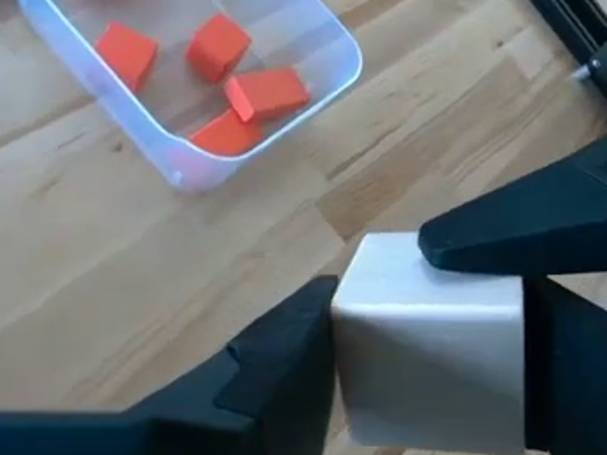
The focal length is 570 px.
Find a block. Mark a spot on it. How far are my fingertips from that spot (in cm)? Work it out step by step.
Where the fingertips would meet: at (436, 306), depth ≈ 11.0 cm
Block: at (217, 44), depth ≈ 38.2 cm
Forward = object depth - fingertip depth = 38.2 - 11.0 = 27.2 cm
Right of the fingertips ≈ -12.2 cm
Down from the fingertips ≈ -12.9 cm
Distance = √(forward² + right² + down²) = √(27.2² + (-12.2)² + (-12.9)²) = 32.5 cm
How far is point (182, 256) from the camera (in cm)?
35.9
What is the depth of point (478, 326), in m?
0.092
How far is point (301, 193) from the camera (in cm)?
41.2
